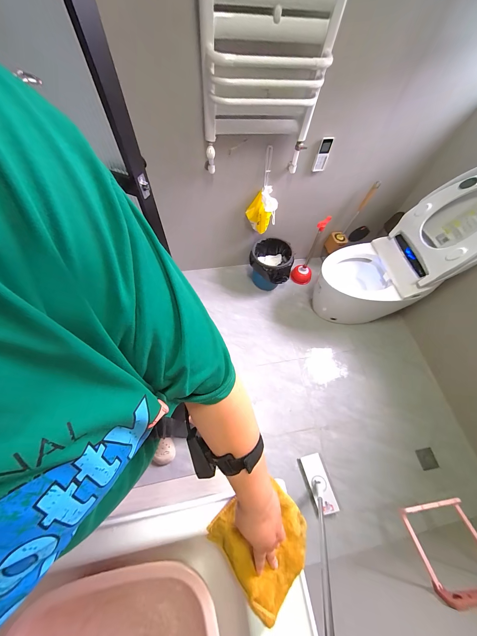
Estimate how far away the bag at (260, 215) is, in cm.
128.8
